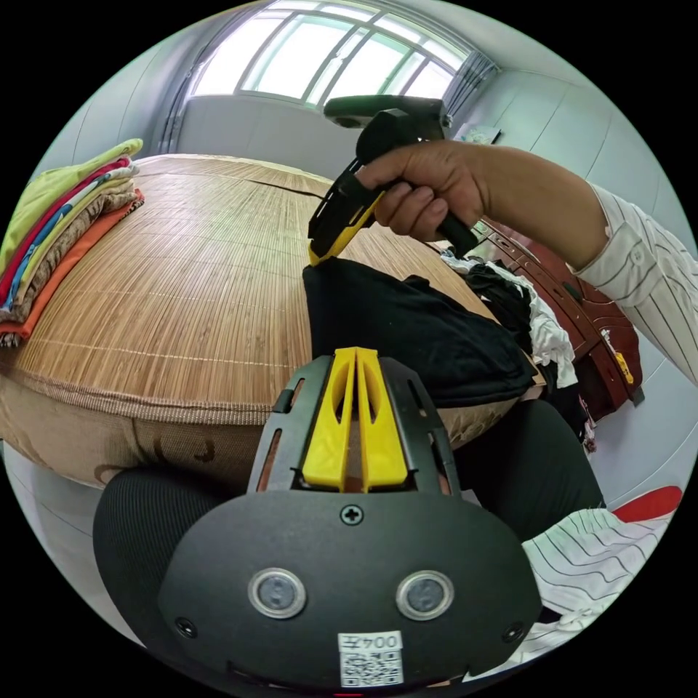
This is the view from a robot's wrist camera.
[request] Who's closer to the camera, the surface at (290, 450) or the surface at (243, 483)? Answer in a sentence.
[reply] Pretty sure it's the surface at (290, 450).
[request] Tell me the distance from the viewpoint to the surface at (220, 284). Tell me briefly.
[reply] 8.2 inches or so.
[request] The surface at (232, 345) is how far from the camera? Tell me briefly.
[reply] Around 6.7 inches.
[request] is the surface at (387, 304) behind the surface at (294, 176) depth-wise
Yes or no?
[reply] No
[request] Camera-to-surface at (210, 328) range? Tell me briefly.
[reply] Maybe 6.7 inches.
